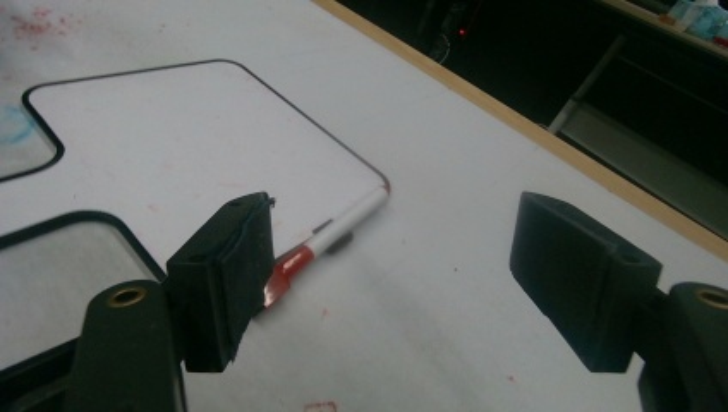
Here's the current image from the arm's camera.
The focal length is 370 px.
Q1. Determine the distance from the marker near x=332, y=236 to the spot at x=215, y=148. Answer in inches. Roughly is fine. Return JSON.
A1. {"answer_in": 4}

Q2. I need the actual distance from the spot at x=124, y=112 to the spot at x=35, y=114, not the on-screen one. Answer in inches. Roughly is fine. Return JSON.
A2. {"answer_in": 2}

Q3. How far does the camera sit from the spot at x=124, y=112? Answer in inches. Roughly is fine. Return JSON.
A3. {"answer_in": 10}

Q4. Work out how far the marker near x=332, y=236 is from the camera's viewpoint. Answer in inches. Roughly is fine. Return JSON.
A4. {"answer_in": 8}

